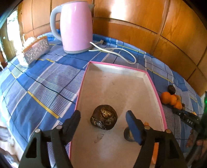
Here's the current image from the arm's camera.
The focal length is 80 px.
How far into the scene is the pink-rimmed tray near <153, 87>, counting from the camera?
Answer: Around 19.2 cm
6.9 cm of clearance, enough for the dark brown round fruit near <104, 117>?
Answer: Yes
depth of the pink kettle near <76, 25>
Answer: Around 21.3 cm
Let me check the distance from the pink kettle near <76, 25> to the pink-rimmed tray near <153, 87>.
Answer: Around 34.1 cm
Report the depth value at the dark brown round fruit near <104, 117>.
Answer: Around 12.9 cm
